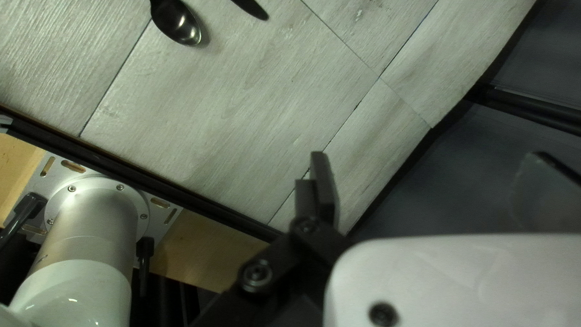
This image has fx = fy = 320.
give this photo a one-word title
robotics
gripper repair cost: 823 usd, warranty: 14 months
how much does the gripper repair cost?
823 usd
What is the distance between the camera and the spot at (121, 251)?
about 13.2 in
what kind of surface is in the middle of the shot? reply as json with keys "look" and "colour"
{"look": "wood-grain planks", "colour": "grey"}
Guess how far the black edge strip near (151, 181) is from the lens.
about 17.9 in
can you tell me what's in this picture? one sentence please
a black robot gripper reaches over a grey wood-look surface with a shiny spoon and another dark utensil partly in view at the top, and a white robot base is at the lower left.
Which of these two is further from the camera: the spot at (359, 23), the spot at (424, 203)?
the spot at (424, 203)
